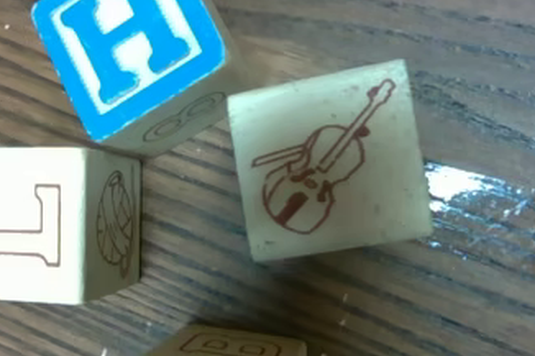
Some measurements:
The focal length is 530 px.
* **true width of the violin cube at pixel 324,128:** 3.0 cm
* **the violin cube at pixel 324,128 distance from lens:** 8.9 cm
